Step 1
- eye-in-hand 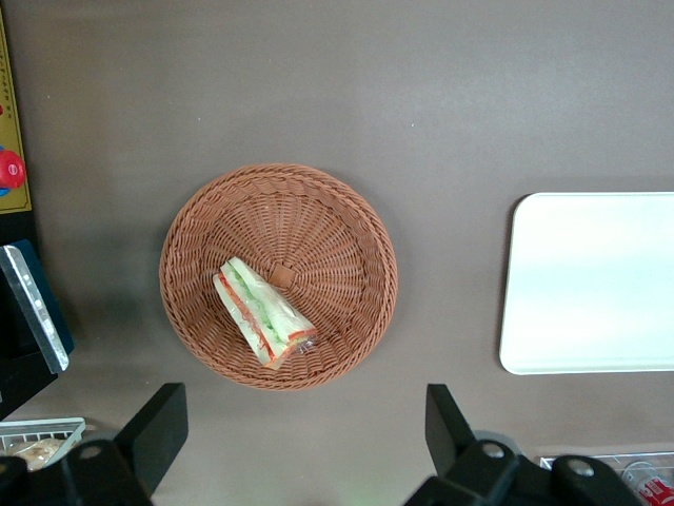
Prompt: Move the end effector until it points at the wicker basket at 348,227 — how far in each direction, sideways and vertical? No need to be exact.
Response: right by 3 centimetres, up by 3 centimetres

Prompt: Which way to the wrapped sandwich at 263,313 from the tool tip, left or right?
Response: left

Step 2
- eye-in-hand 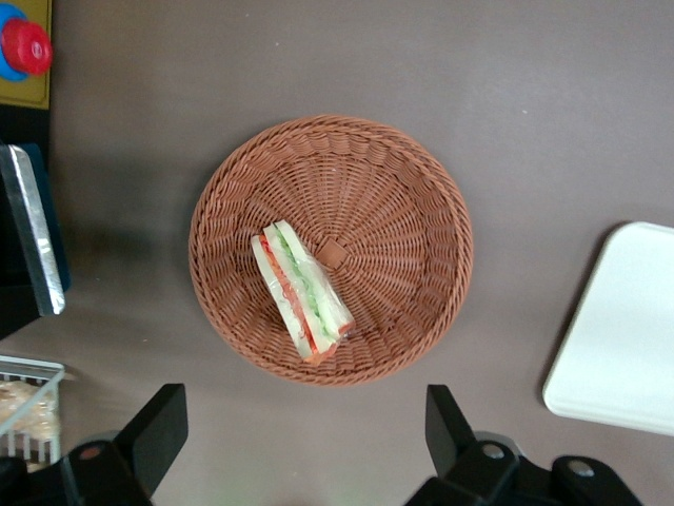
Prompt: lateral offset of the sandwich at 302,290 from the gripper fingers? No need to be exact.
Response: left by 2 centimetres

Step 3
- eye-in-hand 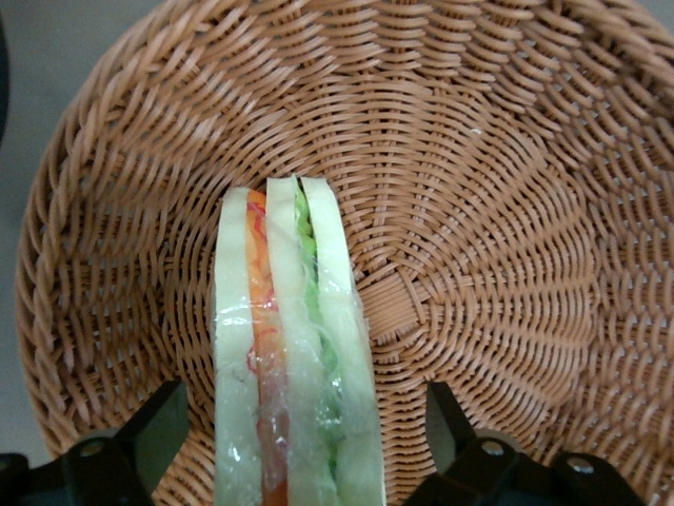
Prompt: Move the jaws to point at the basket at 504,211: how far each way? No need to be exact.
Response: right by 9 centimetres, up by 7 centimetres

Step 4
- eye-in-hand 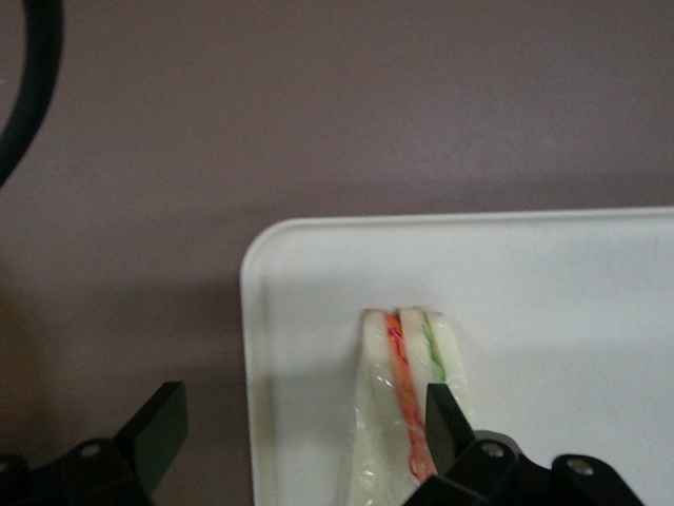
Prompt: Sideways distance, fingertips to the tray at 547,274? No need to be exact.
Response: right by 13 centimetres

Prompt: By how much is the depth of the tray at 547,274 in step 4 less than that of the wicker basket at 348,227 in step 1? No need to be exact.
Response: 30 centimetres

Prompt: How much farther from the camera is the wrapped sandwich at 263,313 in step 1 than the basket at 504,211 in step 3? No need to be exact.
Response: 29 centimetres

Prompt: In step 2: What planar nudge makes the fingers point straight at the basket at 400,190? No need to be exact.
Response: right by 8 centimetres, up by 8 centimetres

